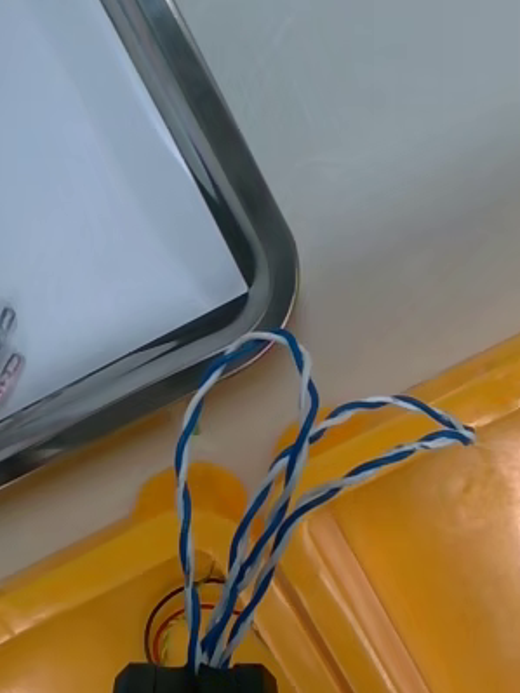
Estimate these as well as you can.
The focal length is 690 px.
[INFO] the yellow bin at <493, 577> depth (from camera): 31.2 cm
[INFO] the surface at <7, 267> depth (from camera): 27.3 cm
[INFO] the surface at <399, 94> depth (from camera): 27.2 cm
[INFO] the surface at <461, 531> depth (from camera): 30.7 cm
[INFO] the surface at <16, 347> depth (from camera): 27.9 cm
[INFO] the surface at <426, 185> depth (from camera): 27.9 cm
